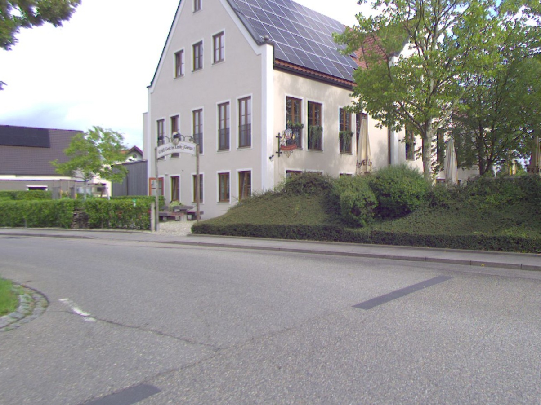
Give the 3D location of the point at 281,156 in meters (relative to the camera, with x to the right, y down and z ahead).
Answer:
(0.55, -2.06, 21.04)

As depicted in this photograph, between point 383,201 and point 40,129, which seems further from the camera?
point 40,129

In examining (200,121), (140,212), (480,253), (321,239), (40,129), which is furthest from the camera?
(40,129)

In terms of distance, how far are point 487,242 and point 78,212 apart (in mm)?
16635

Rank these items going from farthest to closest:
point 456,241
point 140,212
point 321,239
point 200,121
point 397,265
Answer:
point 200,121
point 140,212
point 321,239
point 456,241
point 397,265

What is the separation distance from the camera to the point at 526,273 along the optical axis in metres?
7.92

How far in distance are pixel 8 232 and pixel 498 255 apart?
19338 millimetres

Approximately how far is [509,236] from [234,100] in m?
15.6

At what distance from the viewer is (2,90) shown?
6673 mm

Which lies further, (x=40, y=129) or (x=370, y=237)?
(x=40, y=129)

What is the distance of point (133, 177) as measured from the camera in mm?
34245

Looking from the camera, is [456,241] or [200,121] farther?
[200,121]

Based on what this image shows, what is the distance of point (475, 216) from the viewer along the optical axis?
35.7ft

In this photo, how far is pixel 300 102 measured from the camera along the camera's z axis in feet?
71.7

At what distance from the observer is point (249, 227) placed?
47.0 feet

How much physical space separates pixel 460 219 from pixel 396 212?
181 centimetres

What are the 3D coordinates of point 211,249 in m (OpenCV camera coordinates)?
(-1.57, 1.24, 12.50)

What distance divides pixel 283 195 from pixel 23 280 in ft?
27.6

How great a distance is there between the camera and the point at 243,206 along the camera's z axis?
15767 millimetres

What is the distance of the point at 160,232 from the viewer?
16940 mm

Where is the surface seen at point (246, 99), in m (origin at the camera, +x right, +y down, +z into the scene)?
(-1.23, -5.36, 24.21)

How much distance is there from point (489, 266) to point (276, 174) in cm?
1293

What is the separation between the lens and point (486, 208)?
35.8 feet
